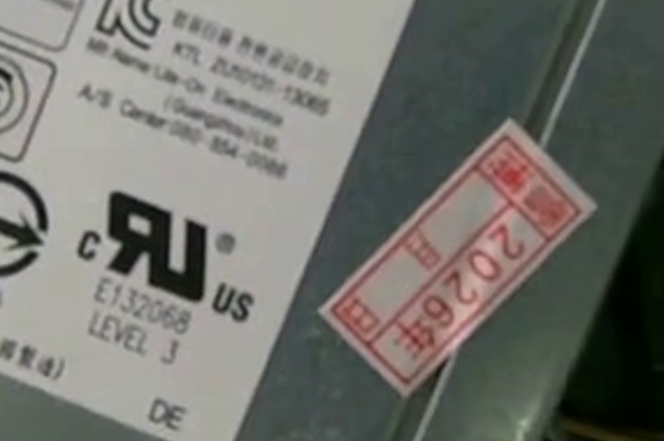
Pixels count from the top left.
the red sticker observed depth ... 2 inches
